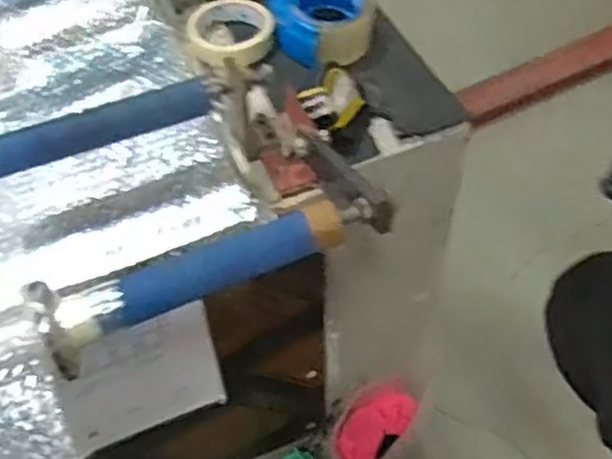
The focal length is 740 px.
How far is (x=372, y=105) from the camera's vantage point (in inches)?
30.52

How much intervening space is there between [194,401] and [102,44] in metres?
0.443

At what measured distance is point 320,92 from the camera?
0.722m

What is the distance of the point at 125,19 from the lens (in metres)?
0.861

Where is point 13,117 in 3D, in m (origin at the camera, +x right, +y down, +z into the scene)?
(-0.311, -0.119, 0.785)

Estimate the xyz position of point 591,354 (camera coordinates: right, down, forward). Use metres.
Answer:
(0.307, 0.135, 0.790)

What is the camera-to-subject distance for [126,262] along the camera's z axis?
0.685 meters

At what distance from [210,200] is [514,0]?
1.868 meters

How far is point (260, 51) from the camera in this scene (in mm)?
851

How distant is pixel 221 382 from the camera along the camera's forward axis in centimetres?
90.8

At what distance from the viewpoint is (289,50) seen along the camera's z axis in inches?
33.38

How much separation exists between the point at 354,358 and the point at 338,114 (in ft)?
1.531

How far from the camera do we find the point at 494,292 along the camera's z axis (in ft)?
4.748

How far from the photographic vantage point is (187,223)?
700 mm

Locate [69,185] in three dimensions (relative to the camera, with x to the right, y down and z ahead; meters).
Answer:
(-0.233, -0.043, 0.725)

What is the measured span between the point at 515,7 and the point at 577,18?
0.196 meters
